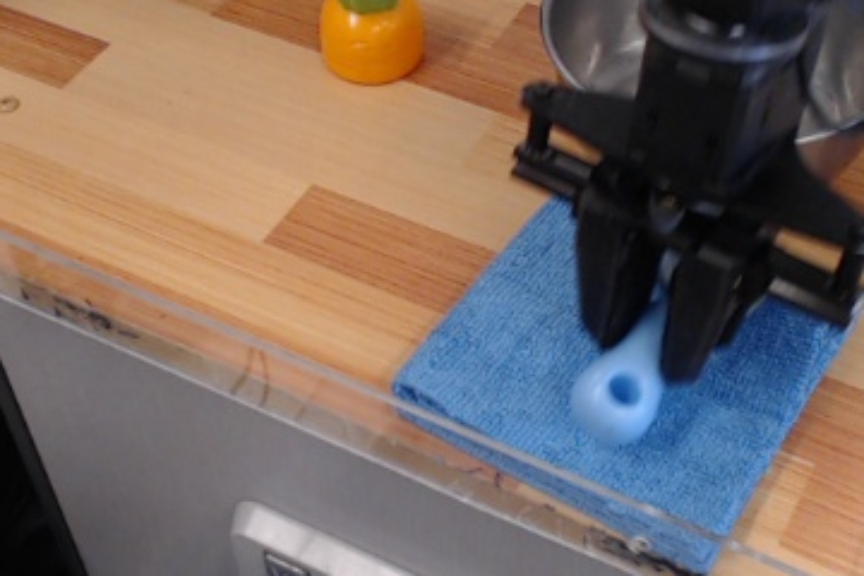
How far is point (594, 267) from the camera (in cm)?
39.3
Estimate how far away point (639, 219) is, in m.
0.387
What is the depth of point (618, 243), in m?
0.383
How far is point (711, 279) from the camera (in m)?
0.370
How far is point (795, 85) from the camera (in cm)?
37.1
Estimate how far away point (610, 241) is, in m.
0.385
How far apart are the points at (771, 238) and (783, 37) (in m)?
0.064
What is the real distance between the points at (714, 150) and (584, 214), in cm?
4.6
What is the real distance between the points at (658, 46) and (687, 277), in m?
0.067
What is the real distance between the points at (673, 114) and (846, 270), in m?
0.058
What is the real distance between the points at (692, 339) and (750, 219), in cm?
4.2
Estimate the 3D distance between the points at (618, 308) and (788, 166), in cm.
6.3
